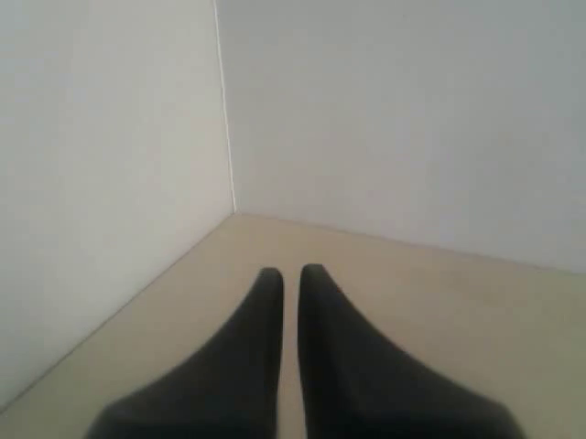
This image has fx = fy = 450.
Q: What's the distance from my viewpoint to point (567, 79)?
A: Looks like 20.2 inches.
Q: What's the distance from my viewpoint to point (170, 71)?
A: Looks like 22.8 inches.
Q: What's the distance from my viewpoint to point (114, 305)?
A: Looks like 21.9 inches.
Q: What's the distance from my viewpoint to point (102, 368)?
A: Looks like 19.0 inches.
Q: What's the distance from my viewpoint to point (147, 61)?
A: Looks like 21.1 inches.
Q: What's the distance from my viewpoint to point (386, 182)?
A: Looks like 26.2 inches.
